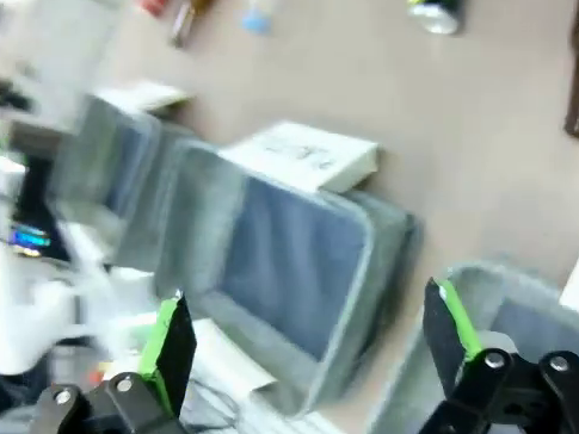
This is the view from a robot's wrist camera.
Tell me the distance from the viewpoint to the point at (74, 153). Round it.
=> 70 cm
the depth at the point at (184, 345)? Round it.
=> 13 cm
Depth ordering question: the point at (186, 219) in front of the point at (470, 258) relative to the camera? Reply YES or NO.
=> NO
